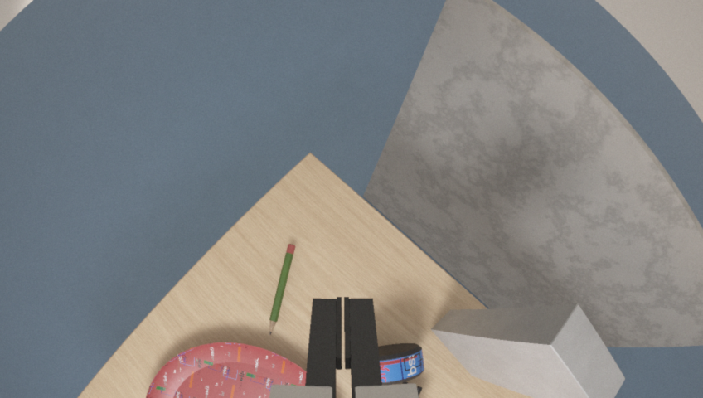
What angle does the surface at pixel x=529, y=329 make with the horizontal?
roughly 90 degrees
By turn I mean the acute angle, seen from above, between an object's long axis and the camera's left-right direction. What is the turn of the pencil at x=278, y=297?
roughly 78 degrees
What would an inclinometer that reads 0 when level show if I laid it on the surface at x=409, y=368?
roughly 20 degrees
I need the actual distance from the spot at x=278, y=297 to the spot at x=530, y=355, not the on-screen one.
roughly 30.3 cm
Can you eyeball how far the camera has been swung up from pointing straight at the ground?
roughly 20 degrees
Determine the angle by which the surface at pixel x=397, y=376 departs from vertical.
roughly 89 degrees
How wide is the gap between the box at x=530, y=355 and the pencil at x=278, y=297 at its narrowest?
roughly 20.6 cm
